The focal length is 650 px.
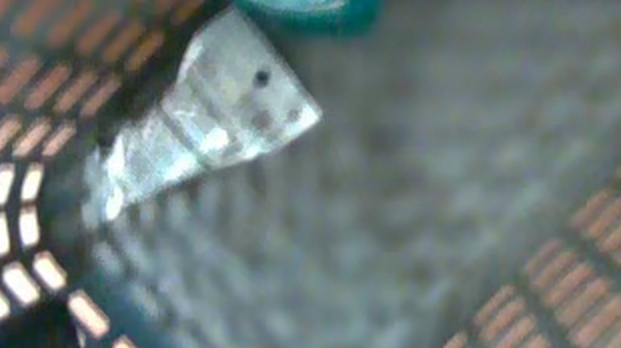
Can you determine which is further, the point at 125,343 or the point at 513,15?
the point at 125,343

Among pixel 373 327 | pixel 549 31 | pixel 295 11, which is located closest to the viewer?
pixel 295 11

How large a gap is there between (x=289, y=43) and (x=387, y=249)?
0.427 feet

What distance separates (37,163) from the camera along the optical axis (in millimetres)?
377

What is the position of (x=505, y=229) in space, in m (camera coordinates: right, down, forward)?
(0.110, 0.031, 0.360)

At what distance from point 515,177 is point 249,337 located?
177 millimetres

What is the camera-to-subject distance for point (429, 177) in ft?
1.198

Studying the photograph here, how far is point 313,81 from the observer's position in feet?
1.223

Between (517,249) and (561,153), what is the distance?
2.32 inches

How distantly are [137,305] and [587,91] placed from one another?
284mm

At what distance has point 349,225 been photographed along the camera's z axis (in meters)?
0.376

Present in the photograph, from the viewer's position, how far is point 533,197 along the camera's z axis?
0.355 meters

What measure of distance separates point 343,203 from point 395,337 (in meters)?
0.081

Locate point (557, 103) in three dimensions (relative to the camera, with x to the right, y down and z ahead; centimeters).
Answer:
(13.8, -3.9, 34.8)

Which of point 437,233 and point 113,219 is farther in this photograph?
point 113,219

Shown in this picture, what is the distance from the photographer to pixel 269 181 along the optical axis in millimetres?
382

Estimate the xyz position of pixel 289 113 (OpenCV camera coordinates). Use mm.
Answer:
(-11, -35, 369)

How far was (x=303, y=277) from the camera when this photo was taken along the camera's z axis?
1.257 ft

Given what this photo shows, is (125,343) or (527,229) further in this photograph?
(125,343)

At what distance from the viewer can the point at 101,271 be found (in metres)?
0.402

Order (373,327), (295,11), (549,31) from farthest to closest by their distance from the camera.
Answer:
1. (373,327)
2. (549,31)
3. (295,11)

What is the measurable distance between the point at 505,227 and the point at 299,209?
0.117 m

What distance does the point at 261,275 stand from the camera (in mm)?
388
